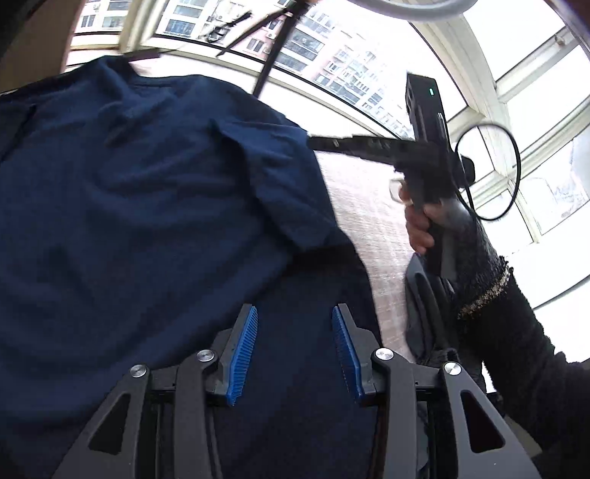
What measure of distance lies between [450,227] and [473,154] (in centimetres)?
90.8

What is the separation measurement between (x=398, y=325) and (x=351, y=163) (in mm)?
269

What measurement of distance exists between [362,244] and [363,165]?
19.2cm

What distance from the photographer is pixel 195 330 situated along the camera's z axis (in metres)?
0.127

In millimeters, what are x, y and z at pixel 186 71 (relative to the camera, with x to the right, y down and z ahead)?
(-164, -256, 258)

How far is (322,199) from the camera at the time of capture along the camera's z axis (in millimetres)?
264

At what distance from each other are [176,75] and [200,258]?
0.282 m

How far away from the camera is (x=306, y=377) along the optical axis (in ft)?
0.522

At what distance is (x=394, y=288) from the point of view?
0.281 meters

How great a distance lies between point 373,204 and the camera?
351mm

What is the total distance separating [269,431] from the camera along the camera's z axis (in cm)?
11.9

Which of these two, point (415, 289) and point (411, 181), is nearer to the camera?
point (411, 181)

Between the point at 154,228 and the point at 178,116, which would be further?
the point at 178,116

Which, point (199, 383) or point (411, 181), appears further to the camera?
point (411, 181)

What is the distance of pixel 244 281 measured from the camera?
167 millimetres

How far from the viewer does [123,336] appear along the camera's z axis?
0.328 feet

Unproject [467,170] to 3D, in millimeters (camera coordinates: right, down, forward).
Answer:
(184, -76, 192)
